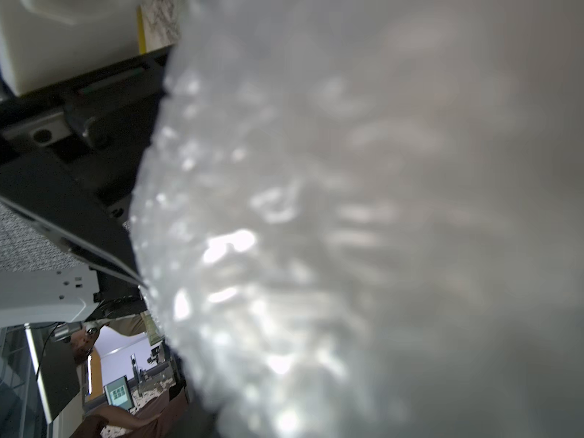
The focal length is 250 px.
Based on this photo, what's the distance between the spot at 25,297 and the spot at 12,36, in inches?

14.7 inches

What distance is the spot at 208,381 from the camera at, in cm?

7.1 centimetres

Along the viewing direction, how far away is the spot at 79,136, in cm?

10.7 centimetres

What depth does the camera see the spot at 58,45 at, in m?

0.088 metres

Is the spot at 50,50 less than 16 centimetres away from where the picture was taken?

yes

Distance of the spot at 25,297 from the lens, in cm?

31.6 centimetres

